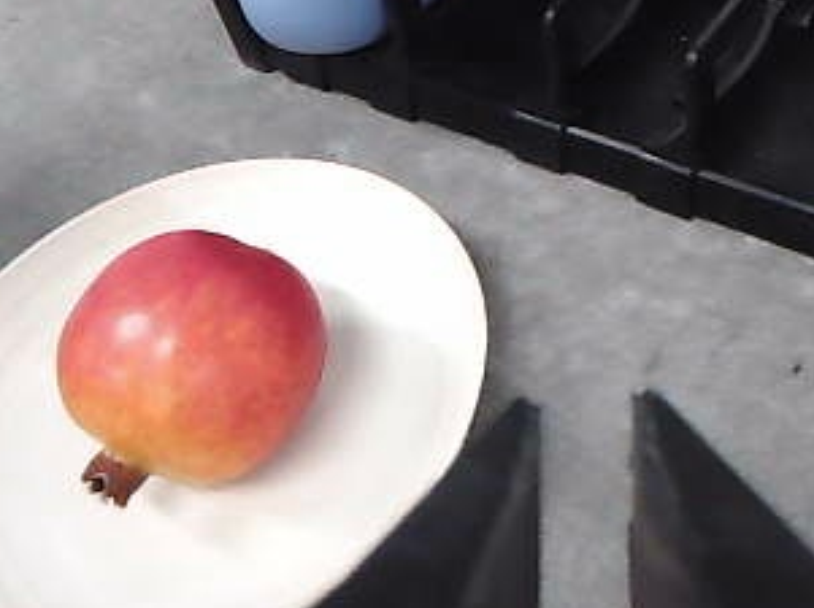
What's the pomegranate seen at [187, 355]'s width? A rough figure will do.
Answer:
8 cm or so.
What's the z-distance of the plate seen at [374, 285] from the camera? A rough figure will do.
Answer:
Around 45 cm.
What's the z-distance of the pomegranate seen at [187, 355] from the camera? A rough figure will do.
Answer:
Maybe 36 cm.
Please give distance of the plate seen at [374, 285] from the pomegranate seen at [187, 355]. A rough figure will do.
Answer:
9 cm or so.
